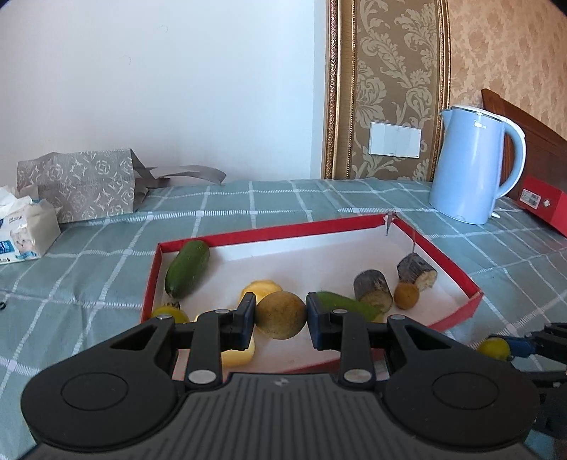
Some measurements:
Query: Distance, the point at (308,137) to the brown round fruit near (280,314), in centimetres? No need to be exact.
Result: 67 cm.
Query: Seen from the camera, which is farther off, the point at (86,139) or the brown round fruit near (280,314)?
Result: The point at (86,139).
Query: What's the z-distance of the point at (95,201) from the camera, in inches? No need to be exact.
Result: 15 in.
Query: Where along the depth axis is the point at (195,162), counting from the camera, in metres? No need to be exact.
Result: 0.70 m.
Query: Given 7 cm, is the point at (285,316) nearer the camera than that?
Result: No.
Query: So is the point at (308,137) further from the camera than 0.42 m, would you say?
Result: Yes.
